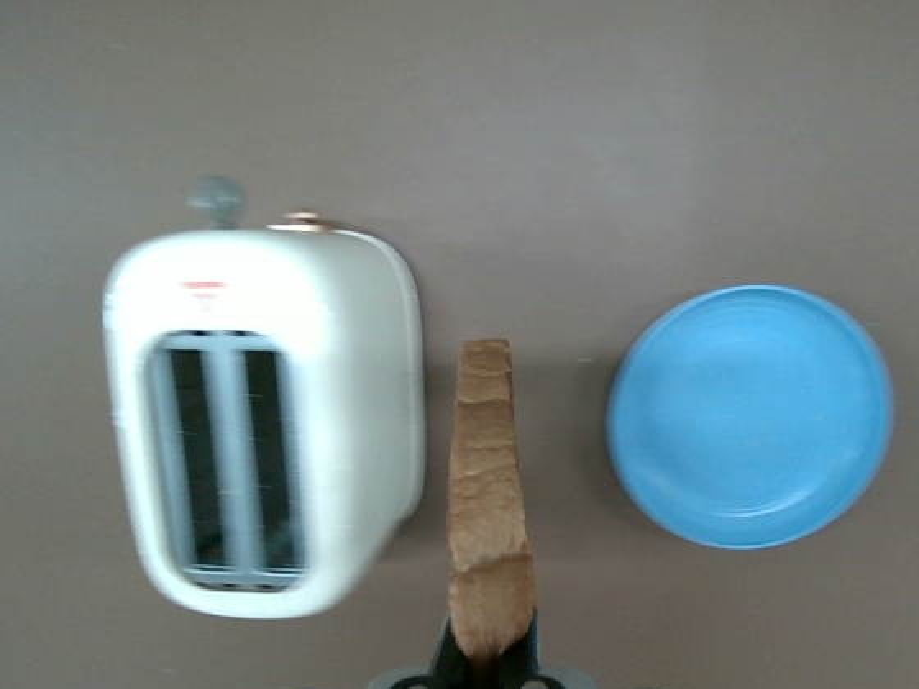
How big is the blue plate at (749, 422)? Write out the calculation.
Actual span ≈ 20.3 cm
Edge pixels: (608, 417), (891, 417)
Apparent span = 891 - 608 = 283 px
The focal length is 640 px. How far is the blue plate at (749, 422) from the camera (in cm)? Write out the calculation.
Distance from the camera = focal length * actual span / apparent span = 640 * 20.3 / 283 = 45.9 cm
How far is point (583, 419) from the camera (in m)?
0.49
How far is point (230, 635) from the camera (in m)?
0.56
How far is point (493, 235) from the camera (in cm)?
46.6
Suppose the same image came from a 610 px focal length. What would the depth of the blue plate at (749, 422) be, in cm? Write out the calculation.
Distance from the camera = focal length * actual span / apparent span = 610 * 20.3 / 283 = 43.8 cm
